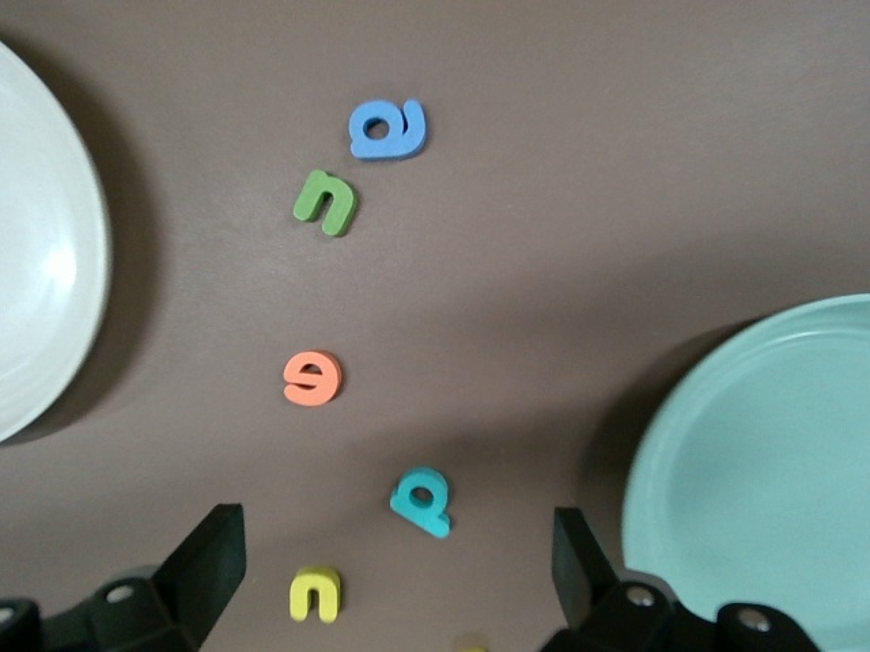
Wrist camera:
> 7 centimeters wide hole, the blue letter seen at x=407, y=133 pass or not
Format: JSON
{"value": true}
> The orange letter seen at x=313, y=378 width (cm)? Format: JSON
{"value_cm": 2.6}
